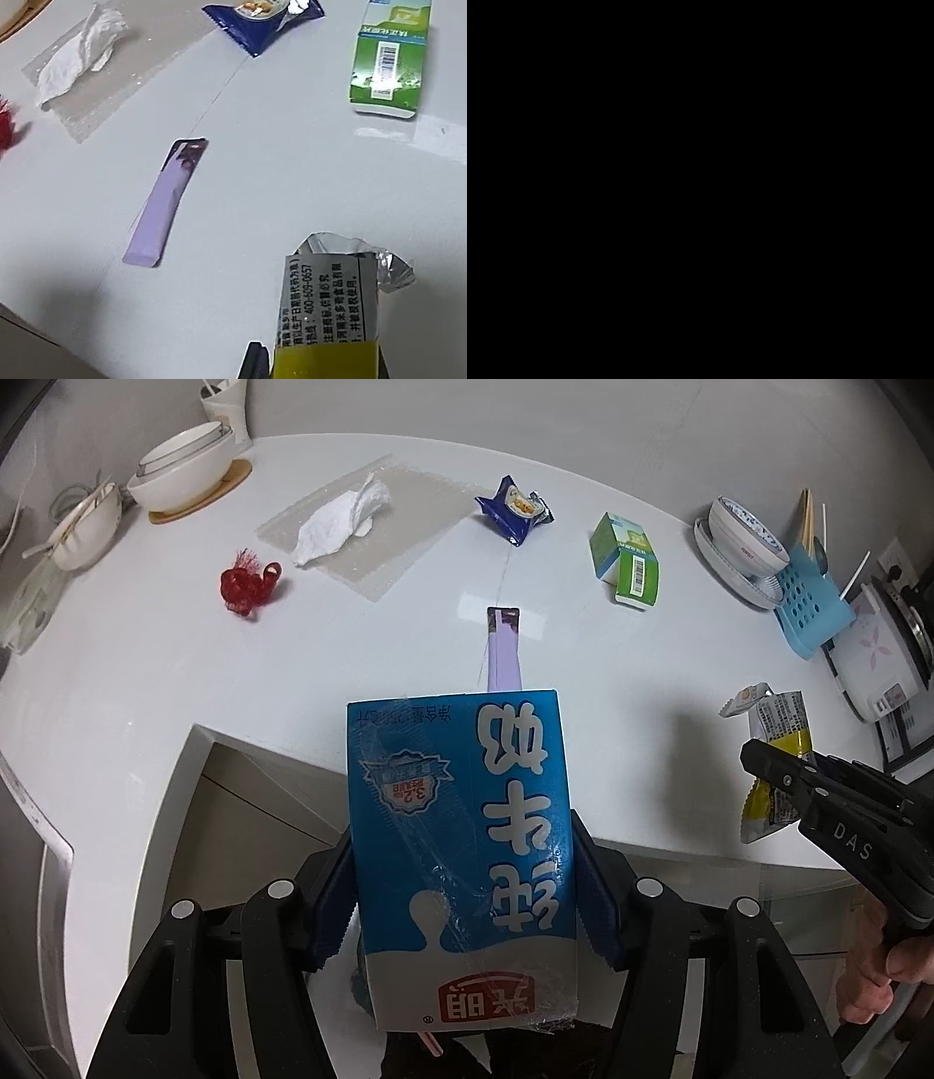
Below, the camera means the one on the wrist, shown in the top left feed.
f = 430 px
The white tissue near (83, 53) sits 392 mm from the camera.
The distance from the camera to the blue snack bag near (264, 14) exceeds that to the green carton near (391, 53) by 79 mm.
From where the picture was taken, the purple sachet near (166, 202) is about 291 mm away.
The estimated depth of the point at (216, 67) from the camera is 366 mm.
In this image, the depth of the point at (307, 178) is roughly 274 mm.
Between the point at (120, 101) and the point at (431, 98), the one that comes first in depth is the point at (431, 98).
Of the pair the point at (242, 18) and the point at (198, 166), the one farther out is the point at (242, 18).
